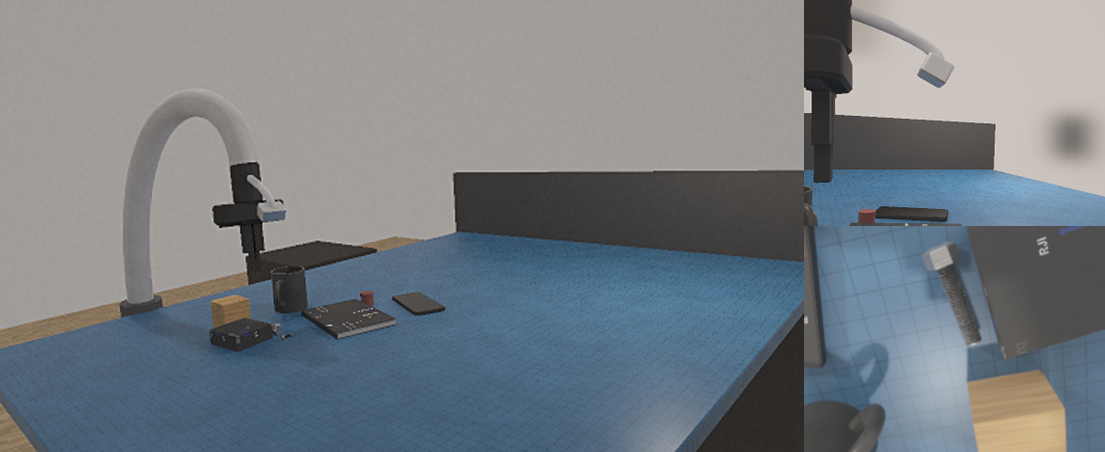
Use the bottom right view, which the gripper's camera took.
**Question:** Find the depth of the cube at (1018, 430). Measure in mm. A rough figure will do.
**Answer:** Around 201 mm.

**Question:** So how far away from us is the box at (1054, 268) in this picture (mm)? A rough figure will do.
**Answer:** Around 195 mm.

**Question:** Tell me by how much the point at (1096, 414) is farther from the camera than the bolt at (953, 288). Measure in mm. A rough figure will do.
**Answer:** Around 54 mm.

**Question:** Give me the range from the camera to the point at (840, 407). Measure in mm. A rough figure will do.
**Answer:** Around 245 mm.

